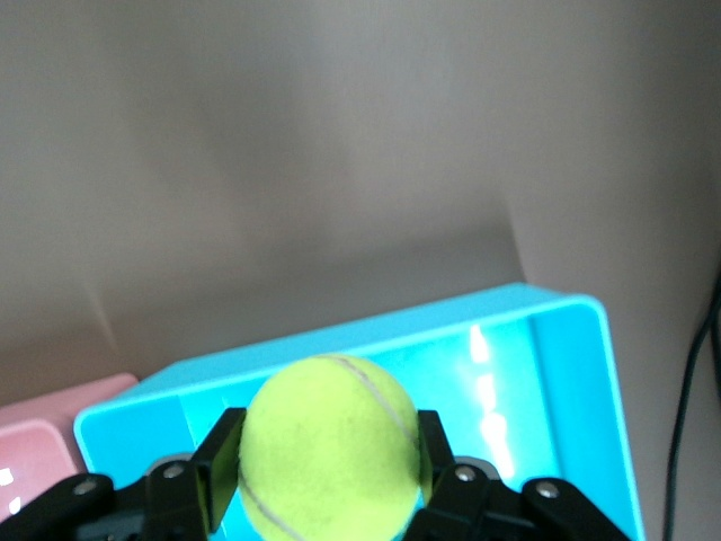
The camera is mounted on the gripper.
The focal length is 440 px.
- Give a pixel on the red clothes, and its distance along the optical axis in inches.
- No red clothes in view, so I can't say.
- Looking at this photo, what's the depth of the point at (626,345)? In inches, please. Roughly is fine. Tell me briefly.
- 13 inches or so.
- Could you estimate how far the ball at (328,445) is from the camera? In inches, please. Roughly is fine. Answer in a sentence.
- The camera is 5 inches from the ball at (328,445).
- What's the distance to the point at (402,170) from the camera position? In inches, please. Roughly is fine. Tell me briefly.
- Somewhere near 13 inches.
